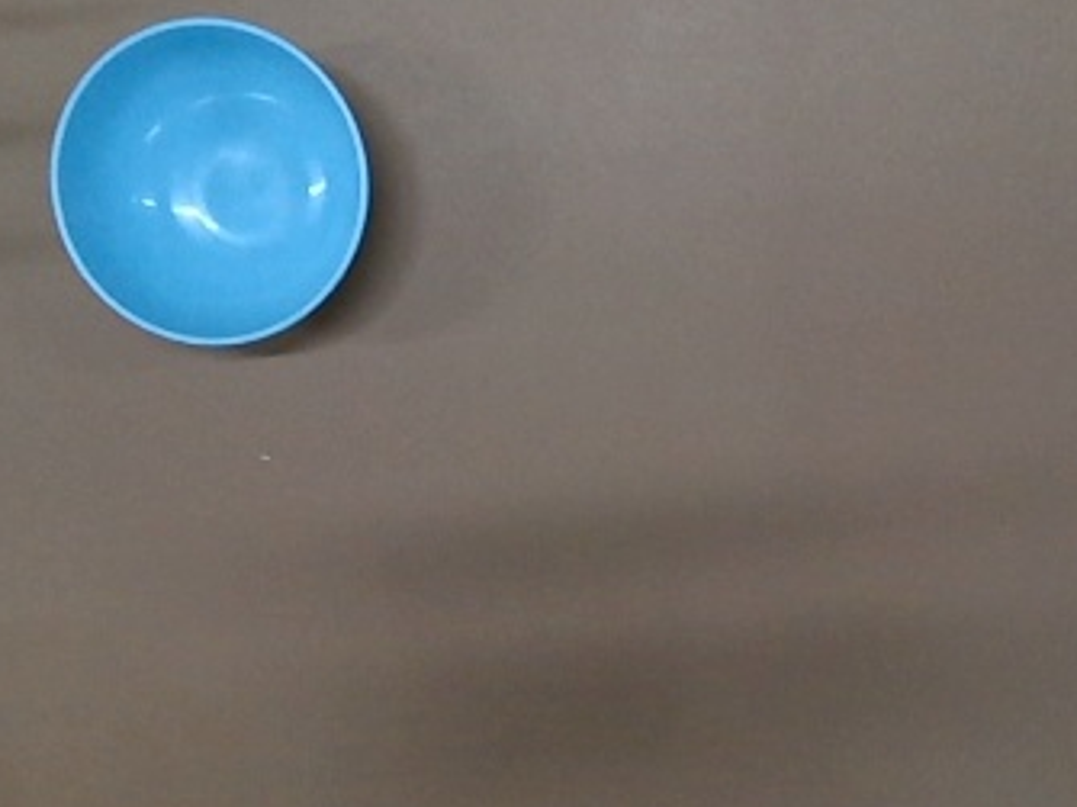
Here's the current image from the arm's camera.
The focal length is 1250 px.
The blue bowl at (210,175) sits 21.8 inches from the camera.
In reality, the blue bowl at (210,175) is 5.1 inches wide.
